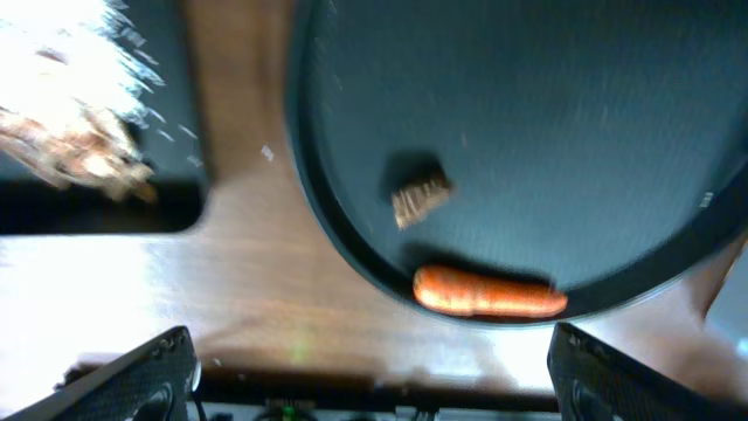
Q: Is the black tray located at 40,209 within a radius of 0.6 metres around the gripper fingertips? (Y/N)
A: Y
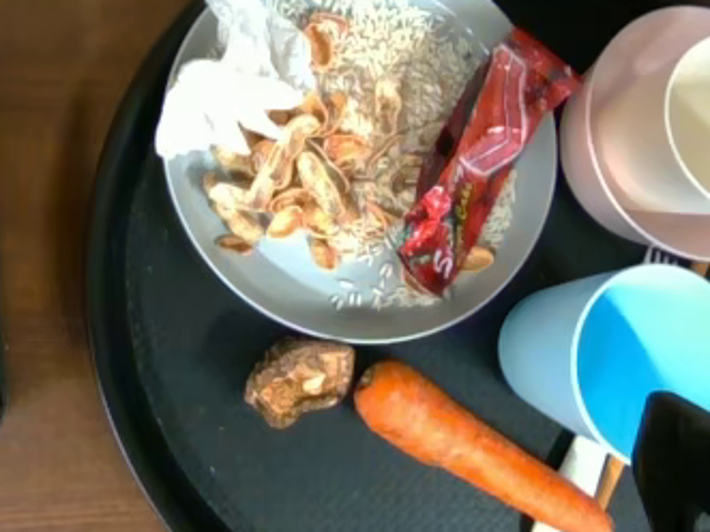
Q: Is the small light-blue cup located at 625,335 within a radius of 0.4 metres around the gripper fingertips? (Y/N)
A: Y
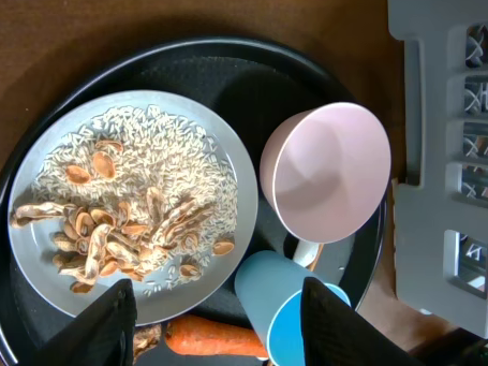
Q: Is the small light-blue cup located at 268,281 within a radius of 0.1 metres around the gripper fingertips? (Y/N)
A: N
